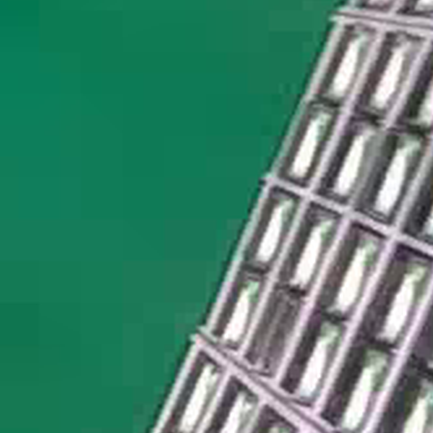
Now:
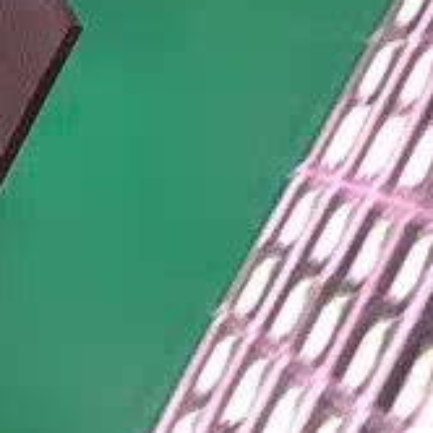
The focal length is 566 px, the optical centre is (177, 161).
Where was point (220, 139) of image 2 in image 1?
out of view
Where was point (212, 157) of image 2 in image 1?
[252, 10]
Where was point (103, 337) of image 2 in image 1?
[152, 220]
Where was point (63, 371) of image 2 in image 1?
[116, 260]
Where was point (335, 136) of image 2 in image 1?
out of view
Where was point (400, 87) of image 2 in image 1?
out of view
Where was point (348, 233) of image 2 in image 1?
[408, 80]
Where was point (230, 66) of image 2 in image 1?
out of view
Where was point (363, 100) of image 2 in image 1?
out of view
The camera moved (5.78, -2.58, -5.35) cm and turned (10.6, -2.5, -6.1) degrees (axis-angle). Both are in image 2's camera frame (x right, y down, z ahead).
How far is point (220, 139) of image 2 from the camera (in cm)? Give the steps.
Same point in image 1: out of view, so can't triangulate
Estimated depth ≈ 52.8 cm
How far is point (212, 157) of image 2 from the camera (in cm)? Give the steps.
Same point in image 1: (252, 10)
Lens distortion: small
Without the rotation = (252, 10) rotated by (-10.6, 2.5, 6.1) degrees = (285, 127)
Shift in x = 285 - 212 = 73 px
Pixels from centre = 285 - 177 = 108 px
Depth = (focal length × move right - pixels from centre × move ahead) / shift = (566 × 5.78 - 108 × (-5.35)) / 73 = (3271.48 - (-577.8)) / 73 = 3849.28 / 73 = 52.7 cm
